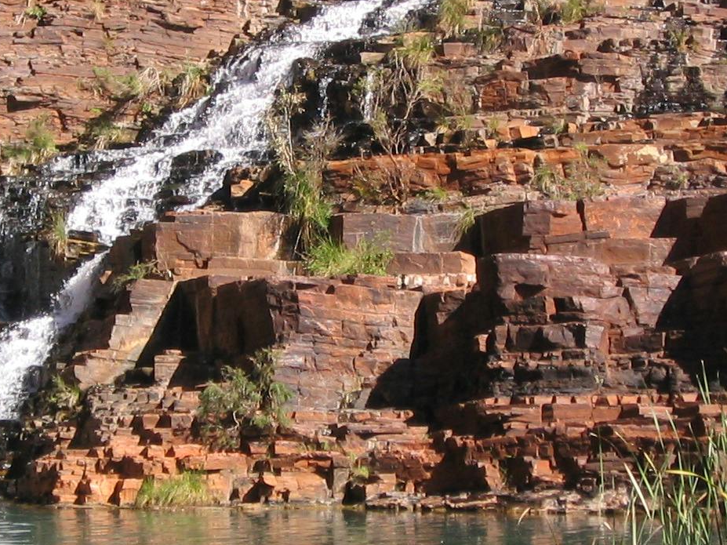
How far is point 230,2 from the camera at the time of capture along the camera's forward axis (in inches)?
1459

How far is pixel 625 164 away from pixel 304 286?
296 inches

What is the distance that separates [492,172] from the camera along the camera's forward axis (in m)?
23.8

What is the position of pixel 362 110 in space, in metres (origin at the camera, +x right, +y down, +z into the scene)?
(-0.02, -2.88, 27.99)

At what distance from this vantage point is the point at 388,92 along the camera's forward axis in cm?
2807

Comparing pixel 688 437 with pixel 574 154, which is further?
pixel 574 154

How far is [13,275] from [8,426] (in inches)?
231

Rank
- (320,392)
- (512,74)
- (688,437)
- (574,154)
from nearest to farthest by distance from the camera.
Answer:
(688,437) < (320,392) < (574,154) < (512,74)

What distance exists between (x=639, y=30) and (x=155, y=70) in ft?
34.3

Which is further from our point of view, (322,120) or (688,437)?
(322,120)

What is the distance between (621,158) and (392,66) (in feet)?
19.0

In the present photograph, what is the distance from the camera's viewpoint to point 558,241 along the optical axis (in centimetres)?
2018

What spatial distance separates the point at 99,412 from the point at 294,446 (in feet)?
8.63

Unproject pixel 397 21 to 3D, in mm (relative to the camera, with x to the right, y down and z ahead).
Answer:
(703, -5281, 33013)

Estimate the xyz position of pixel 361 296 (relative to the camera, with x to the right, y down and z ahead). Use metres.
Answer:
(-0.02, 0.28, 19.05)

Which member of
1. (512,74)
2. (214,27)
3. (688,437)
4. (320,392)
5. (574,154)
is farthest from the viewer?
(214,27)

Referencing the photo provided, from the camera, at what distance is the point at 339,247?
20981mm

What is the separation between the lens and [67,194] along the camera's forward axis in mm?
26918

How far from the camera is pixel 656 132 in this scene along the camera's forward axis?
25136 millimetres

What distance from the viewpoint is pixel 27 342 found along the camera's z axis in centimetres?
2218

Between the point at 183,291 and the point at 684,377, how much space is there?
6.98 metres

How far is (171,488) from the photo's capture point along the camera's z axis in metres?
16.9

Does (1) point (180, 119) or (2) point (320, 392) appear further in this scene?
(1) point (180, 119)
